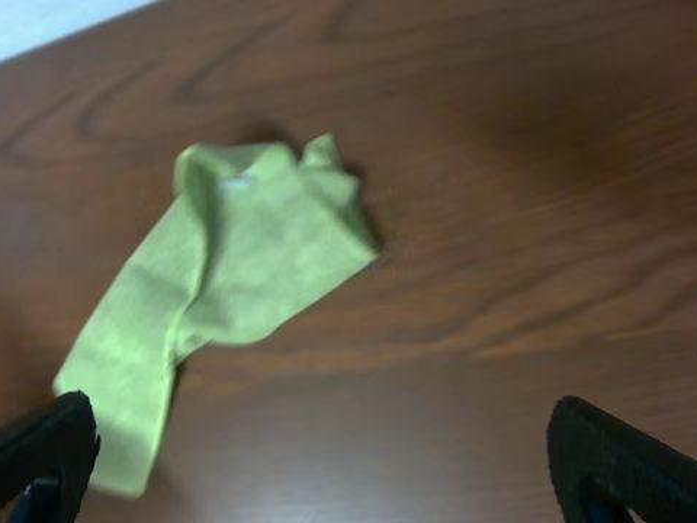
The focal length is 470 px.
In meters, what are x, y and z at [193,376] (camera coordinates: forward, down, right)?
(0.336, 0.084, -0.113)

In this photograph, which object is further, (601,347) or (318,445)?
(318,445)

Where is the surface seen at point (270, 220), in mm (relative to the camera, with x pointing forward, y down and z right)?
(322, -28, -54)

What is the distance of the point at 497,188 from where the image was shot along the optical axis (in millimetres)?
312

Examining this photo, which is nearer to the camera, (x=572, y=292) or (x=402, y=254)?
(x=572, y=292)

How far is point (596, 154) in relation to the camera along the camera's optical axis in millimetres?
302

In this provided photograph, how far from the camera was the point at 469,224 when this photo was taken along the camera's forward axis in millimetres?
312

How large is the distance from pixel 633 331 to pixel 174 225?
11.71 inches

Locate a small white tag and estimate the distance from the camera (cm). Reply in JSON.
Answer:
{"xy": [237, 182], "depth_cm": 33.1}

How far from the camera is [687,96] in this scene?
0.296 m

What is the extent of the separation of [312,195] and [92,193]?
0.213 m

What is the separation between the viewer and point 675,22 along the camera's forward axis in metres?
0.307

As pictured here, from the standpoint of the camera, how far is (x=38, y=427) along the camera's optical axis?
0.074 m

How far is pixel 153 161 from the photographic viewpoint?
382mm

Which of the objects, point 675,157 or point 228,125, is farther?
point 228,125

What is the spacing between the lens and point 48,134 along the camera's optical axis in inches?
16.44

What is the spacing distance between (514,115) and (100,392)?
351mm

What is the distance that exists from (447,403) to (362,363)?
58 millimetres
